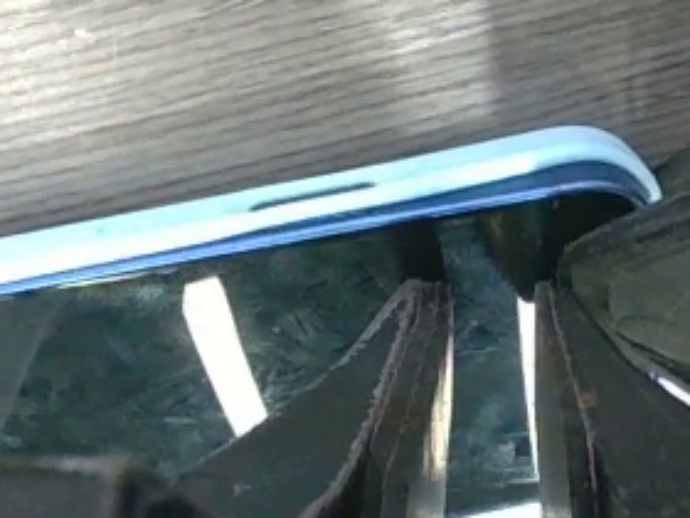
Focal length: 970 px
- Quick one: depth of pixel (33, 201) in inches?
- around 6.3 in
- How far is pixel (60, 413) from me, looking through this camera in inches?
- around 6.6 in
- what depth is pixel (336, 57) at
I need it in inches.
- around 5.7 in
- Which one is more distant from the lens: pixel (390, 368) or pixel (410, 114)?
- pixel (410, 114)
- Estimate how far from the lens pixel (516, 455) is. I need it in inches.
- around 7.0 in
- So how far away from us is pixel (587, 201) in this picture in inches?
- around 5.7 in
